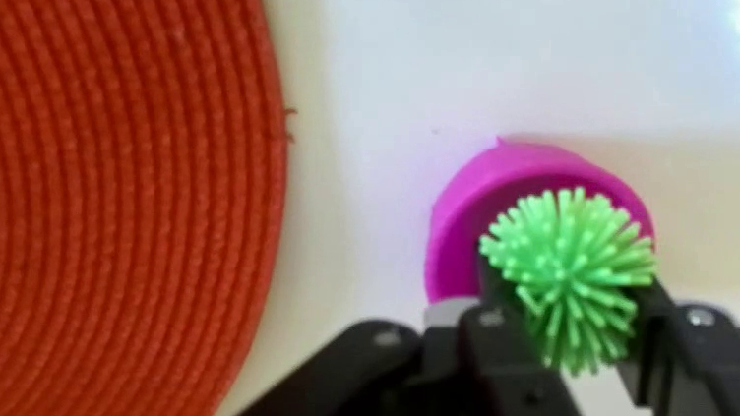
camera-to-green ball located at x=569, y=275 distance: 5.4 in.
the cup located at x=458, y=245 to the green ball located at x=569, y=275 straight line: 1.9 in.
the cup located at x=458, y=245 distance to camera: 7.2 in.
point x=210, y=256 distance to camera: 8.4 in.
